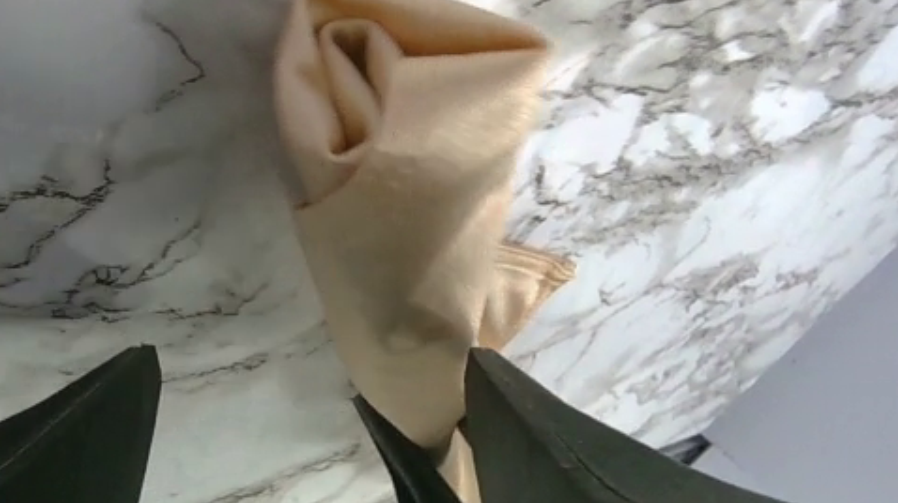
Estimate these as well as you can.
tool tip to the peach napkin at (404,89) - 5.9 centimeters
